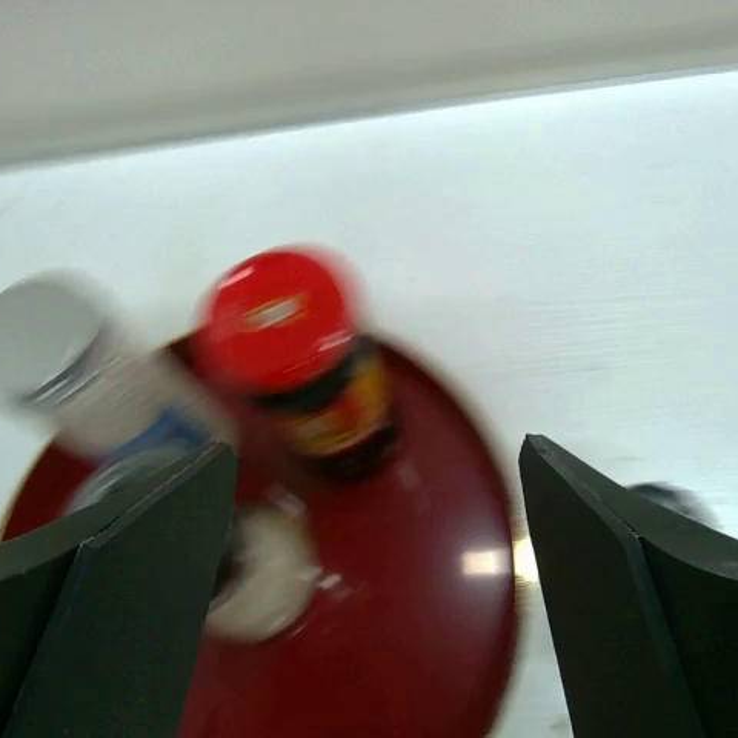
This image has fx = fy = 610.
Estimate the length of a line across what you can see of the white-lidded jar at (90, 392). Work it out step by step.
Real size ≈ 5.1 cm
Endpoints: (58, 430), (135, 342)
Apparent size = √((135 - 58)² + (430 - 342)²) = 117 px
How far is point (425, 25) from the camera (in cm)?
44.8
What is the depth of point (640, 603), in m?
0.078
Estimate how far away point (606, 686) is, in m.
0.092
